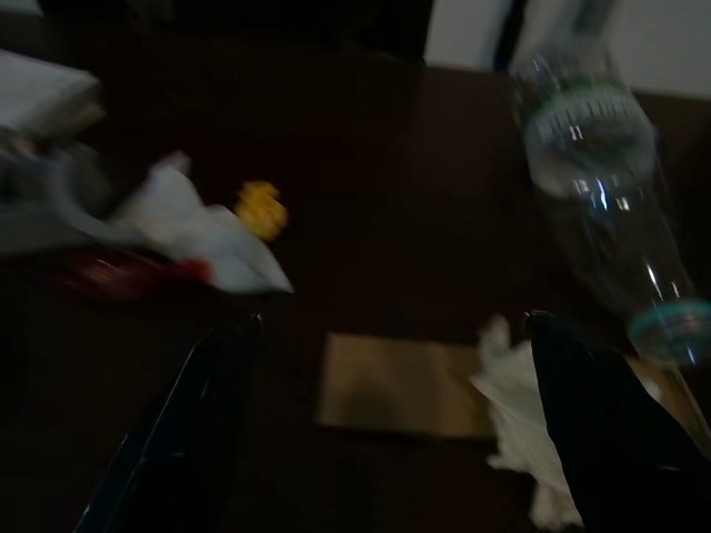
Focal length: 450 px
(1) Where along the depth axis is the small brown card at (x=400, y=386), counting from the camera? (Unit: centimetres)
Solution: 23.0 cm
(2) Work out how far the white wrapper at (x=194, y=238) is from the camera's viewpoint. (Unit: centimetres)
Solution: 26.1 cm
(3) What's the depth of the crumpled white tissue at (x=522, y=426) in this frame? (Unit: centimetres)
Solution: 20.3 cm
